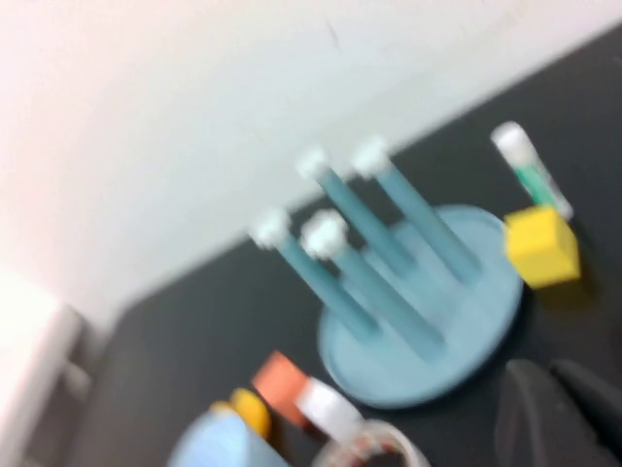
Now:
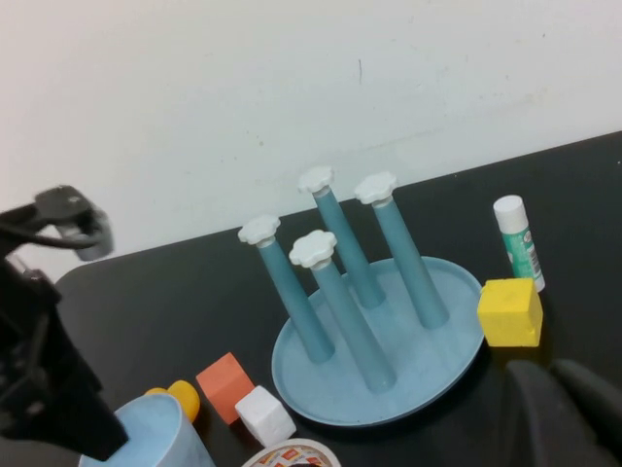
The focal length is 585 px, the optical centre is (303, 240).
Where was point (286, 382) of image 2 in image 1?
[339, 370]
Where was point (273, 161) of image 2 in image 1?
[272, 152]
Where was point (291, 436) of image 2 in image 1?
[356, 423]
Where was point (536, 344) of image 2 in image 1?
[578, 276]
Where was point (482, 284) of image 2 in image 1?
[506, 225]
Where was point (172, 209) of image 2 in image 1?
[189, 224]
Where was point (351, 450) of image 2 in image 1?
[418, 422]
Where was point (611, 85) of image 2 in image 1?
out of view
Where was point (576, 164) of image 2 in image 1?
[575, 73]
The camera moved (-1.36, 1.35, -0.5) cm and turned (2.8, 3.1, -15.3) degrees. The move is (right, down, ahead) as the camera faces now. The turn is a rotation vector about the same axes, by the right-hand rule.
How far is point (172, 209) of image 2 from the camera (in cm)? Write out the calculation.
Same point in image 1: (189, 224)
Lens distortion: small
Corrected for the turn = (189, 224) rotated by (-2.8, -3.1, 15.3) degrees = (161, 218)
Shift in x = 161 - 172 = -11 px
Pixels from centre = 161 - 303 = -142 px
Depth = (focal length × move right - pixels from centre × move ahead) / shift = (585 × (-1.36) - (-142) × (-0.5)) / (-11) = (-795.6 - 71) / (-11) = -866.6 / (-11) = 78.8 cm
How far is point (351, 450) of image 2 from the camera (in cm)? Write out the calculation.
Same point in image 1: (418, 422)
Lens distortion: small
Corrected for the turn = (418, 422) rotated by (-2.8, -3.1, 15.3) degrees = (331, 472)
Shift in y = 472 - 450 = 22 px
Pixels from centre = 472 - 240 = 232 px
Depth = (focal length × move down - pixels from centre × move ahead) / shift = (585 × 1.35 - 232 × (-0.5)) / 22 = (789.75 - (-116)) / 22 = 905.75 / 22 = 41.2 cm
